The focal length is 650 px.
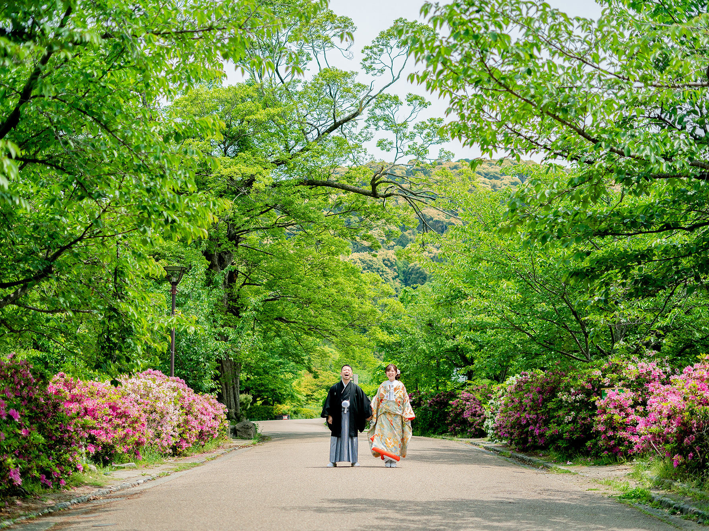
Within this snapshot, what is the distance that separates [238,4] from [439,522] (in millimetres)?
6069

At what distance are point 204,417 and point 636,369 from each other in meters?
10.7

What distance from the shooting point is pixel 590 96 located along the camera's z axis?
7.28m

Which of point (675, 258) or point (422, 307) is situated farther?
point (422, 307)

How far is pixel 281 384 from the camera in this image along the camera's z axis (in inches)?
1944

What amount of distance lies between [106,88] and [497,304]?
12.9m

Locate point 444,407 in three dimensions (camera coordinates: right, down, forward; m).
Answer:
(4.44, 7.01, 31.83)

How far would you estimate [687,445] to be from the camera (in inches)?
348

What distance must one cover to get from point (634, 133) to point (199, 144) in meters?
14.6

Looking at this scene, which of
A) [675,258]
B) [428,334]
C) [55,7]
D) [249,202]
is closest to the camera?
[55,7]

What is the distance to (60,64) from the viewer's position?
22.1 feet

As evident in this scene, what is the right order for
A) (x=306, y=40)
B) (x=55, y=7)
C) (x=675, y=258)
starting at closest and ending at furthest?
(x=55, y=7), (x=675, y=258), (x=306, y=40)

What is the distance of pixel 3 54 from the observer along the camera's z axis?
4.74 meters

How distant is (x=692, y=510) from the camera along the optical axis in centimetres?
745

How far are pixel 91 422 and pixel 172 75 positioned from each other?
5.24m

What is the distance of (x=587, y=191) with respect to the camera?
723 cm

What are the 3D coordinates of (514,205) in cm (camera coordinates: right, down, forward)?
(190, -72, 767)

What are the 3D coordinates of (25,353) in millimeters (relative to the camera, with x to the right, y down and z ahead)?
(-5819, 1567, 11498)

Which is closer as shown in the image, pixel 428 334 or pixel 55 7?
pixel 55 7

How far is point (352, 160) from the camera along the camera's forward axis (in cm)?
2394

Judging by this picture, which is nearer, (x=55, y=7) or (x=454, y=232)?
(x=55, y=7)

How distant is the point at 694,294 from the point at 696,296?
515 mm

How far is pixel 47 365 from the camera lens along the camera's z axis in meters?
9.41
